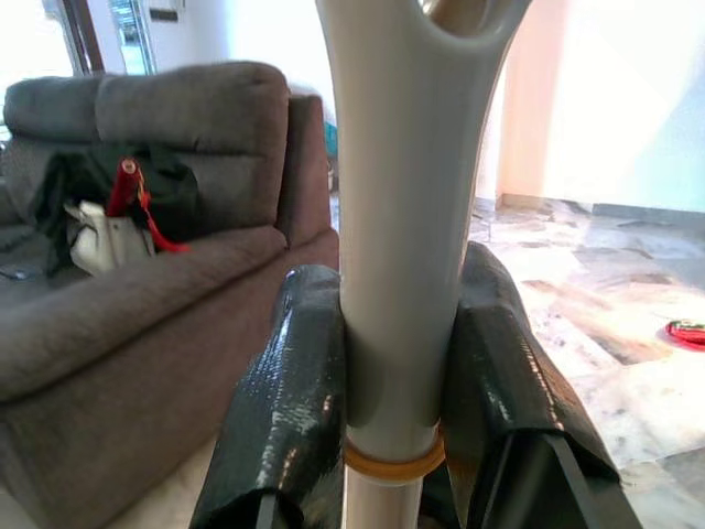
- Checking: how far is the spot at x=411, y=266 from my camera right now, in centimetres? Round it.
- 7 centimetres
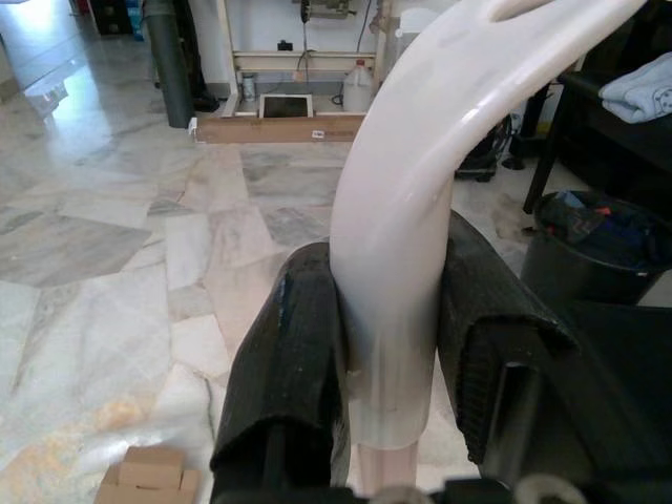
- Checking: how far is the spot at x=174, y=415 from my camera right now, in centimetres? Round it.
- 80 centimetres
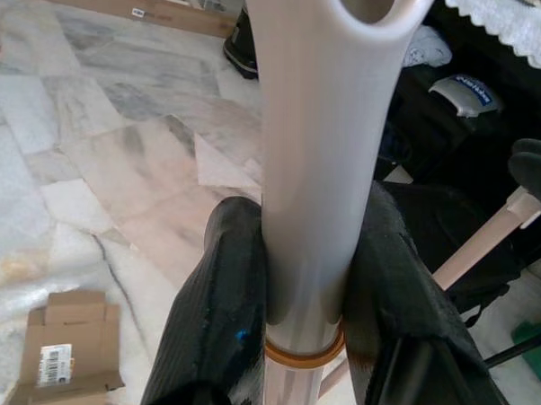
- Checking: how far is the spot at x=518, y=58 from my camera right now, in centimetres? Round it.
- 110 centimetres
